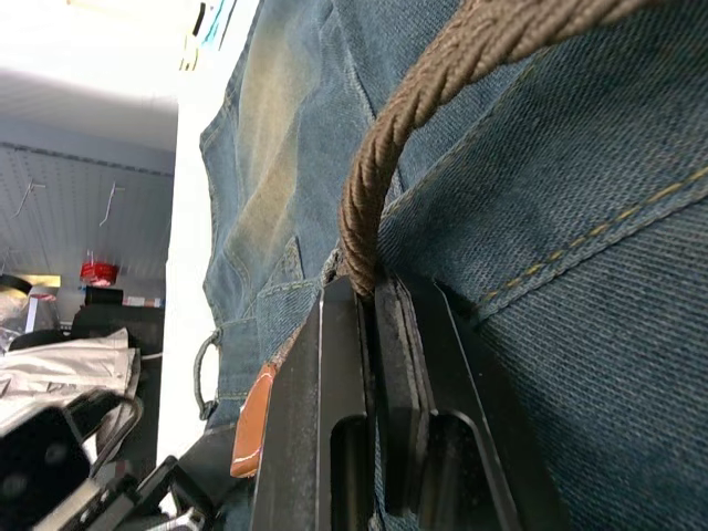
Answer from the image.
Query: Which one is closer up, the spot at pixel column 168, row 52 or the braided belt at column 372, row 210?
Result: The braided belt at column 372, row 210
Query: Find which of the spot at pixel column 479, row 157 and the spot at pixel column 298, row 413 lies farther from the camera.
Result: The spot at pixel column 479, row 157
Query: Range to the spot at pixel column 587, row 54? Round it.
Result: 7 centimeters
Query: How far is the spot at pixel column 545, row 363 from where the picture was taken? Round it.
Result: 8 centimeters
